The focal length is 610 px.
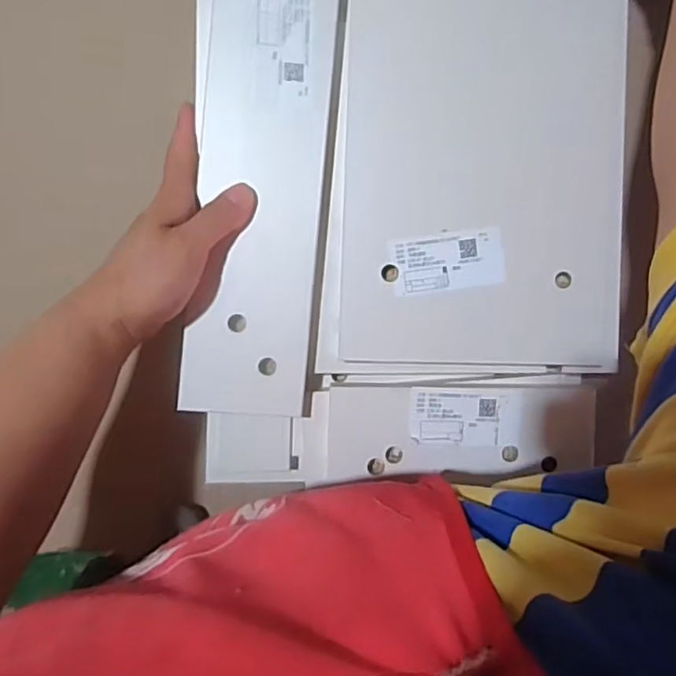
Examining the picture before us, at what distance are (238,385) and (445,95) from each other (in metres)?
0.24

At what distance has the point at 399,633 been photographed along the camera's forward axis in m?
0.23

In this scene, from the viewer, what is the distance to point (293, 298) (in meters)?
0.41

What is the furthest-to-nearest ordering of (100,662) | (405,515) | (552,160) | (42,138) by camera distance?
1. (42,138)
2. (552,160)
3. (405,515)
4. (100,662)

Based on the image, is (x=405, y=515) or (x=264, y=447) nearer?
(x=405, y=515)

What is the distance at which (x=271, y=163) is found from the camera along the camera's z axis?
0.40 m

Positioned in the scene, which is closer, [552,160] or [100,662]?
[100,662]

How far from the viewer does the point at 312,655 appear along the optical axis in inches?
9.11

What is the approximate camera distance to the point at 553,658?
0.20m

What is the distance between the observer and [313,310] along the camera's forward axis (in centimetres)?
42.1

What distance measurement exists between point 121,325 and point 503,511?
242 millimetres

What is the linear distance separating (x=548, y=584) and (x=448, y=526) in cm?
6.1

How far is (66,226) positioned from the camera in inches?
25.02

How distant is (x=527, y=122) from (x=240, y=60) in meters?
0.20

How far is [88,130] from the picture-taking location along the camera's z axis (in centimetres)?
63.1

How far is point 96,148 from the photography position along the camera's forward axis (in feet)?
2.10

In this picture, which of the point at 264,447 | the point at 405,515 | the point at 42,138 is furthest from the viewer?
the point at 42,138

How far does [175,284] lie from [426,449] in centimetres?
19.7

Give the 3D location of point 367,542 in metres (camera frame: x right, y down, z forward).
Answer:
(0.017, 0.091, 0.280)

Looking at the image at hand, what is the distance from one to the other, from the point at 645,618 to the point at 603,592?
0.02 meters

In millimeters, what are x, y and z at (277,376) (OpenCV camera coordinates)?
(-36, 24, 418)

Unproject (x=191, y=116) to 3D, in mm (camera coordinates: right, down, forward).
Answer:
(-96, -153, 425)

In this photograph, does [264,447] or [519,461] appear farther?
[264,447]
